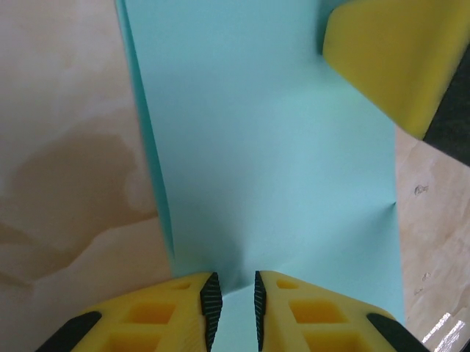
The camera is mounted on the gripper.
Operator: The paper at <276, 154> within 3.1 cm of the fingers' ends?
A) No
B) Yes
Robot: A
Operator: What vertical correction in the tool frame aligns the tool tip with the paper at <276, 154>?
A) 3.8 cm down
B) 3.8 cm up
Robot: B
